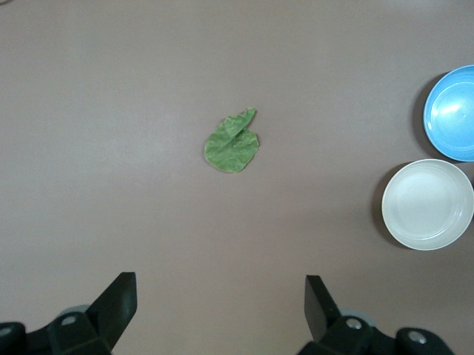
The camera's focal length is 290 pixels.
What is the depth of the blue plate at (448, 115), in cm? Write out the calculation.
Physical size ≈ 17.4 cm
Edges: (448, 72), (448, 157)
Size in the image = 157 - 72 = 85 px
Depth = focal length × physical size / size in the image = 290 × 17.4 / 85 = 59.4 cm
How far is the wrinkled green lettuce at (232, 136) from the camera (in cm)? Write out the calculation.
Physical size ≈ 9.9 cm
Edges: (219, 125), (254, 155)
Size in the image = √((254 - 219)² + (155 - 125)²) = 46 px
Depth = focal length × physical size / size in the image = 290 × 9.9 / 46 = 62.4 cm
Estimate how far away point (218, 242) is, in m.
0.643
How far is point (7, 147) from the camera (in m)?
0.626
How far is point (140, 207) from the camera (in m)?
0.637
